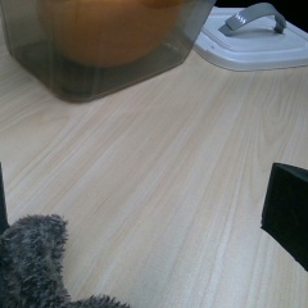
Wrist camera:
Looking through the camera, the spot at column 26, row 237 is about 12 centimeters away.
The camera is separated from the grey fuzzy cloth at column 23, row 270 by 10 centimeters.
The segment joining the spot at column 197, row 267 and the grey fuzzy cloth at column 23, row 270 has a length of 11 centimeters.
